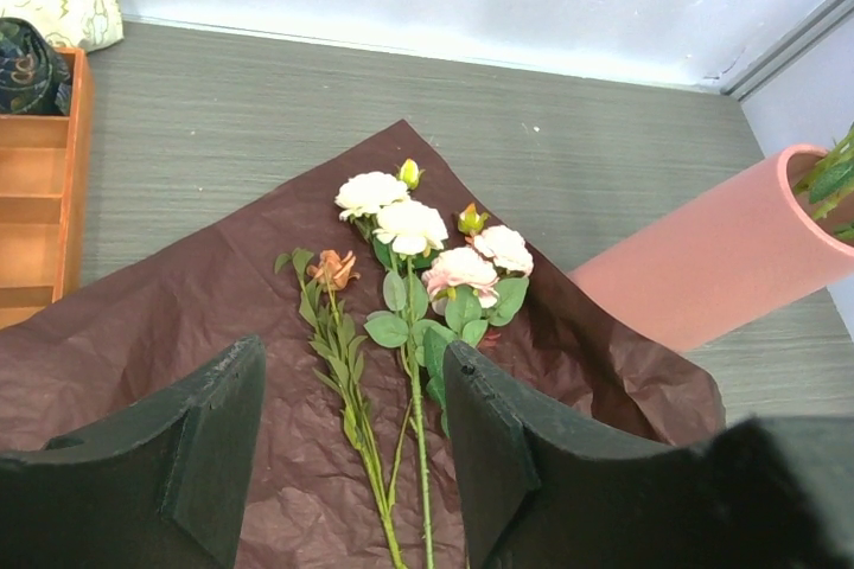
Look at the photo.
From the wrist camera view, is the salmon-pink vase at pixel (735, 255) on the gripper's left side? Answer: No
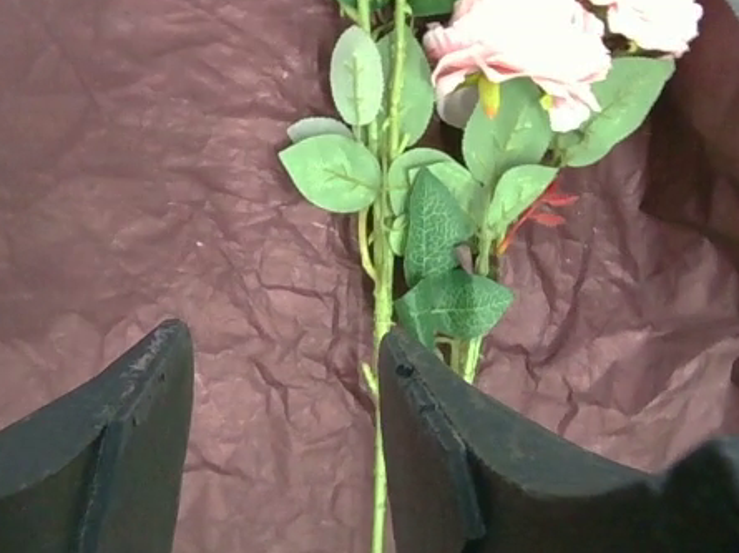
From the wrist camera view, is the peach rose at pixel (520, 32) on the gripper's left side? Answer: No
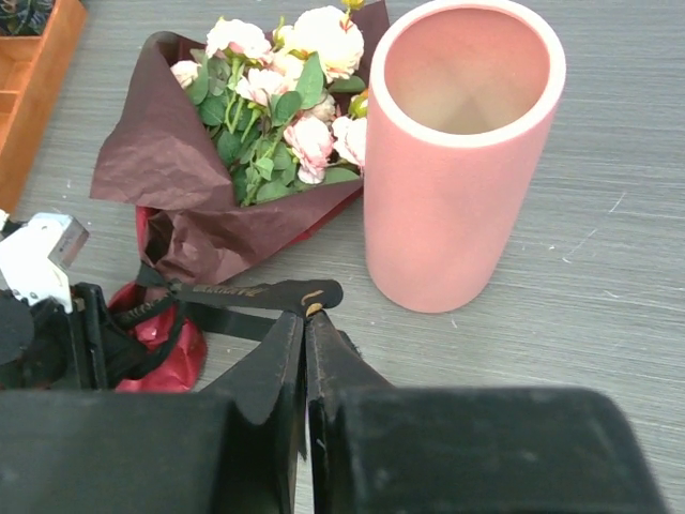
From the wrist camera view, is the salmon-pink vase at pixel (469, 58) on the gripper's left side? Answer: No
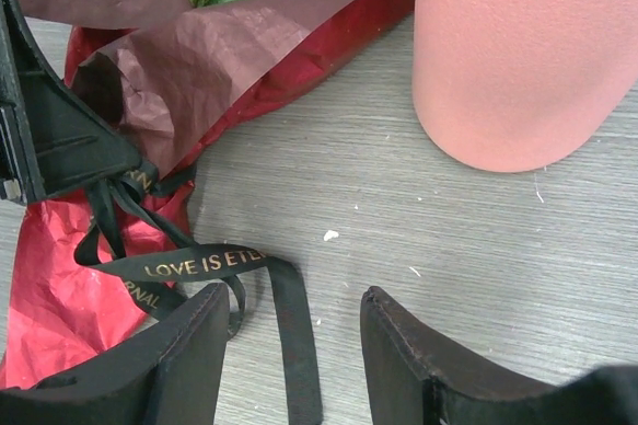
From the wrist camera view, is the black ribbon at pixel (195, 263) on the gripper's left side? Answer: Yes
